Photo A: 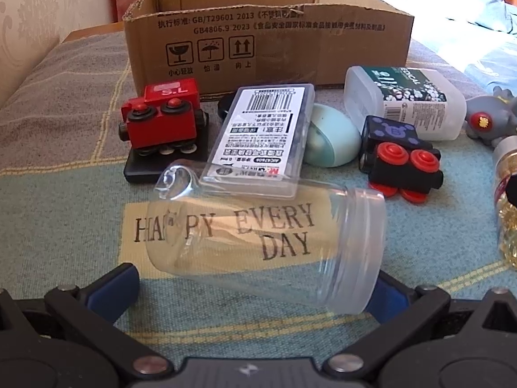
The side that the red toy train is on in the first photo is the left.
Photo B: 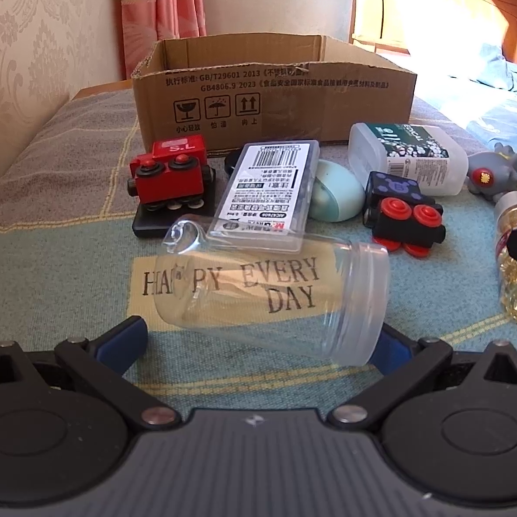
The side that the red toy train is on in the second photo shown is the left.
